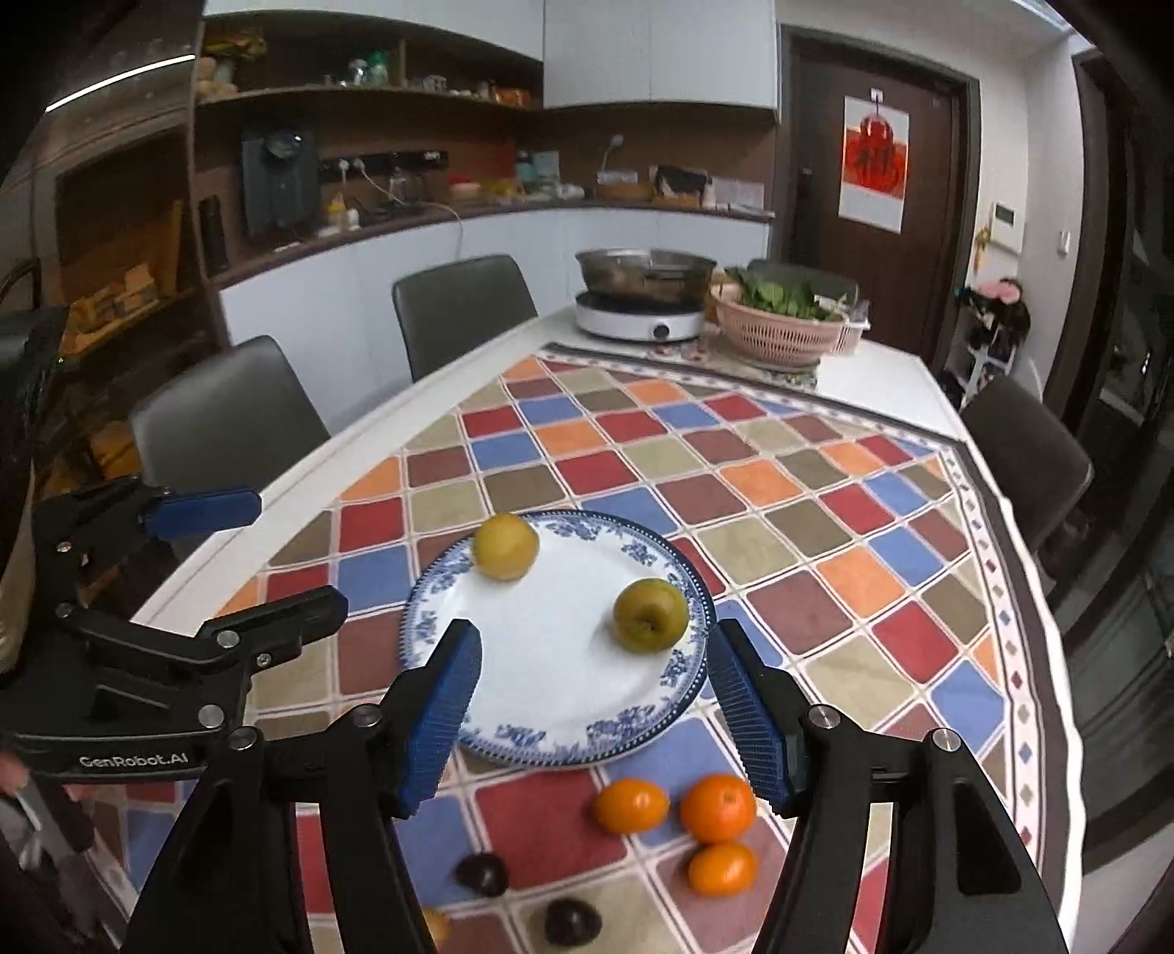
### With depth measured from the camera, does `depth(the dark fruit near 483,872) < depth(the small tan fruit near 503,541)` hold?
yes

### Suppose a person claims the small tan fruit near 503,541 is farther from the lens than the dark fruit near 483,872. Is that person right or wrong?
right

